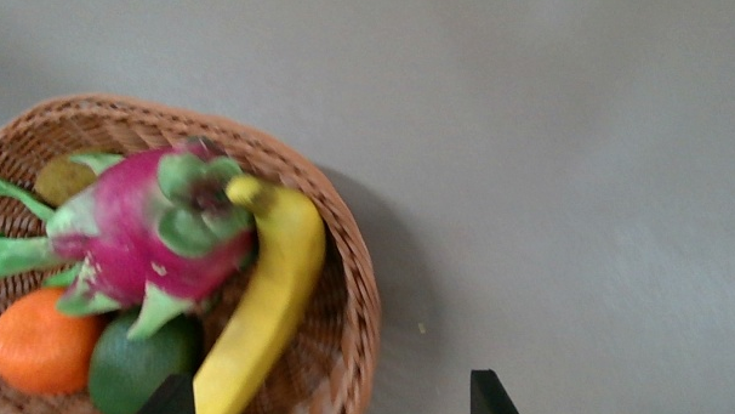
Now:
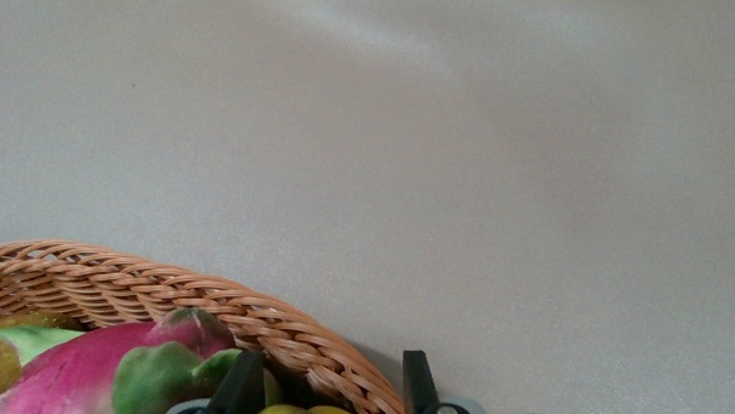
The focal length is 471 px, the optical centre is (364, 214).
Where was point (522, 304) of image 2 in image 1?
[432, 134]
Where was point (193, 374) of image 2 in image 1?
[204, 172]
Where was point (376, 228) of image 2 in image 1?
[332, 81]
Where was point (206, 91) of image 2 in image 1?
out of view
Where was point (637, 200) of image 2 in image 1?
[522, 57]
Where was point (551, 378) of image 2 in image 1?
[446, 183]
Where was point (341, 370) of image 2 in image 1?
[298, 173]
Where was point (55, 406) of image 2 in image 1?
[126, 190]
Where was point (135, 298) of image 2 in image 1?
[159, 133]
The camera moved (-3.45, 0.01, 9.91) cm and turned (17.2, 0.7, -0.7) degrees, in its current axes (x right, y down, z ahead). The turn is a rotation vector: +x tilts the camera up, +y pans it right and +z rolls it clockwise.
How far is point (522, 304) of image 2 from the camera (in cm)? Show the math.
Same point in image 1: (432, 134)
Lens distortion: small
With the camera's turn undone = (432, 134) rotated by (-17.2, -0.7, 0.7) degrees = (426, 277)
Shift in x = 426 - 522 = -96 px
Pixels from centre = 426 - 364 = 62 px
Depth = (focal length × move right - pixels from centre × move ahead) / shift = (471 × (-3.45) - 62 × 9.91) / (-96) = (-1624.95 - 614.42) / (-96) = -2239.37 / (-96) = 23.3 cm
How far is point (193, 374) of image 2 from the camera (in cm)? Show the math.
Same point in image 1: (204, 172)
Lens distortion: small
With the camera's turn undone = (204, 172) rotated by (-17.2, -0.7, 0.7) degrees = (194, 313)
Shift in y = 313 - 374 = -61 px
Pixels from centre = 313 - 214 = 99 px
Depth = (focal length × move down - pixels from centre × move ahead) / shift = (471 × 0.01 - 99 × 9.91) / (-61) = (4.71 - 981.09) / (-61) = -976.38 / (-61) = 16.0 cm
